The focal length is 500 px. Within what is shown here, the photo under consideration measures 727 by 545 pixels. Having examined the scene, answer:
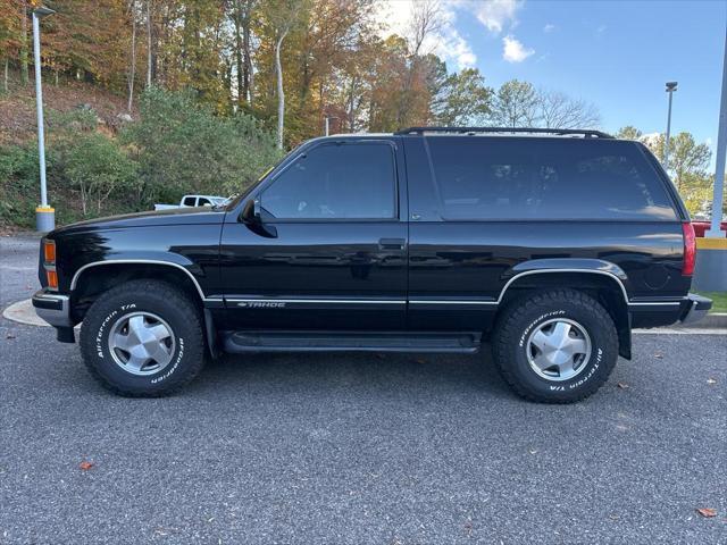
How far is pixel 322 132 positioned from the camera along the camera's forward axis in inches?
1564

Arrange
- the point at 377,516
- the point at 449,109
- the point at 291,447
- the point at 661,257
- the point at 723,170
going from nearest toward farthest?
the point at 377,516 < the point at 291,447 < the point at 661,257 < the point at 723,170 < the point at 449,109

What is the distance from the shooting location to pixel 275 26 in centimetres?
3012

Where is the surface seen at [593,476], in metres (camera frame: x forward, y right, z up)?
(2.76, 1.28, -1.13)

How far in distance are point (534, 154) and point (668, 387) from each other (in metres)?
2.25

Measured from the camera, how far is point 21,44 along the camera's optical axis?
25.2 m

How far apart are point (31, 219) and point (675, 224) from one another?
61.9 feet

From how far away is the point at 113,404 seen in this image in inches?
140

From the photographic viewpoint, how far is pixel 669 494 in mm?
2604

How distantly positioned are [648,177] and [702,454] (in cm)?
191

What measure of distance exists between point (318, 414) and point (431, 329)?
1.04 m

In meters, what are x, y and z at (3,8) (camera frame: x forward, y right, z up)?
(22.55, -16.33, 12.00)

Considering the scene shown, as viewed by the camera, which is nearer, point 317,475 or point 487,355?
point 317,475

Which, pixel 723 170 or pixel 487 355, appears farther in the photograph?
pixel 723 170

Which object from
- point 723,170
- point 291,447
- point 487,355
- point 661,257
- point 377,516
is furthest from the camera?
point 723,170

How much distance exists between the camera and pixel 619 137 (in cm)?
381

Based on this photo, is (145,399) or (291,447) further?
(145,399)

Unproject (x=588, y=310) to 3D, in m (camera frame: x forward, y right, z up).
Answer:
(3.61, 1.64, -0.28)

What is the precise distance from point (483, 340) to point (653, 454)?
4.62 feet

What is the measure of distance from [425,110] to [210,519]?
125ft

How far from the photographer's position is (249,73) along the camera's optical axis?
118ft

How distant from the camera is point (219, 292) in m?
3.61

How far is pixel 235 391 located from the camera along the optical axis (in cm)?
386
